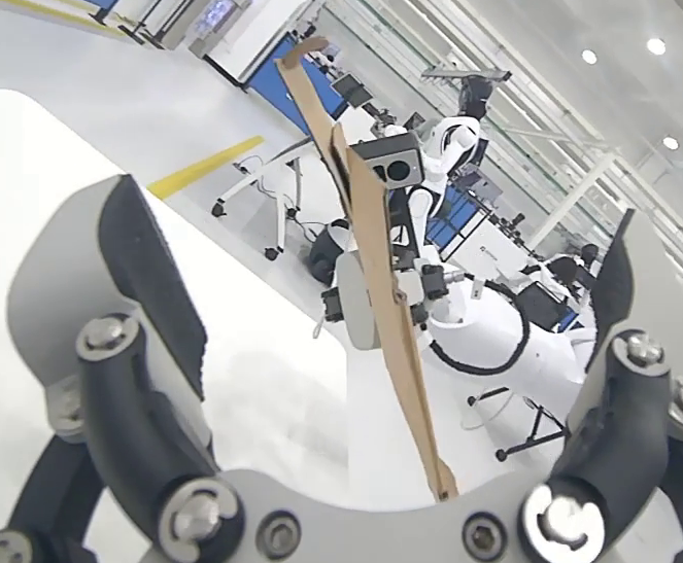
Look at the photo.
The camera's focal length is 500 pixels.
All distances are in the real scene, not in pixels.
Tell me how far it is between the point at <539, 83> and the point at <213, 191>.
4.59 meters.

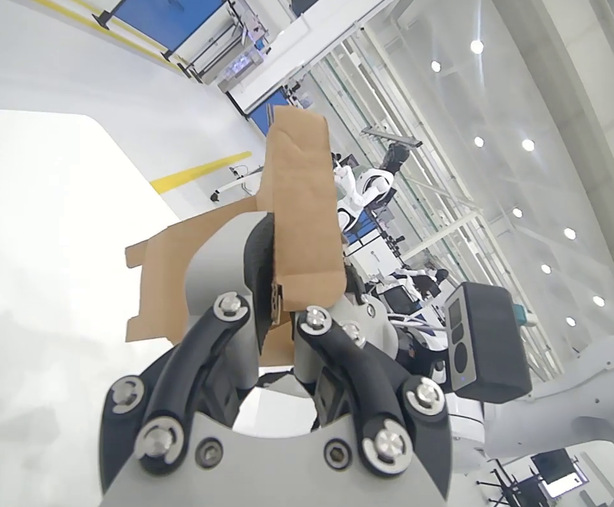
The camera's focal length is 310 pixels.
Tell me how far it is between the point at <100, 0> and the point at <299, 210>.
3.43 meters.

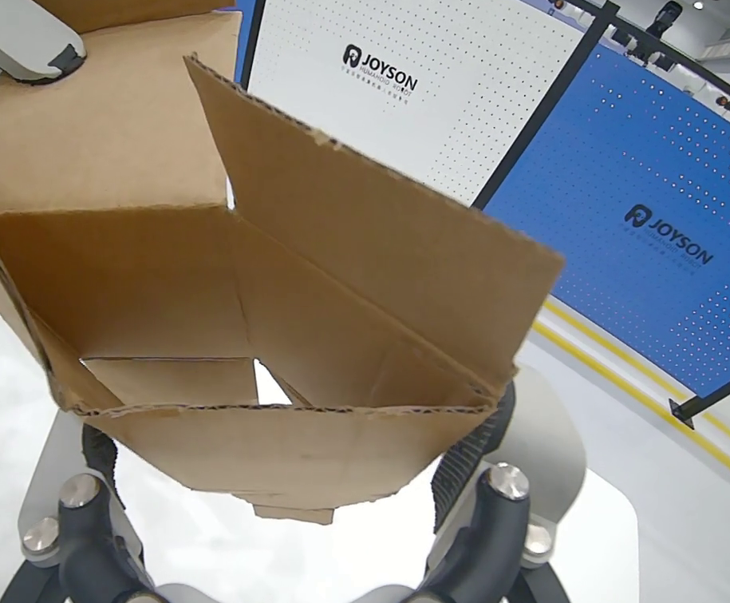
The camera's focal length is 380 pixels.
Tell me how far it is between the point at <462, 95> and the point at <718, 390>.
1.82 meters.

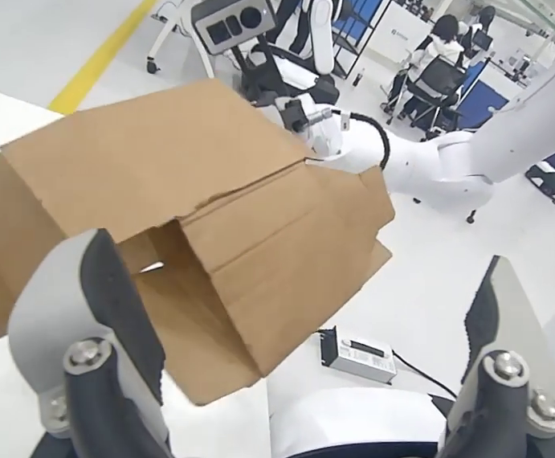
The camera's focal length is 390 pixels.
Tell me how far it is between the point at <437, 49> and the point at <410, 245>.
2.24 meters.

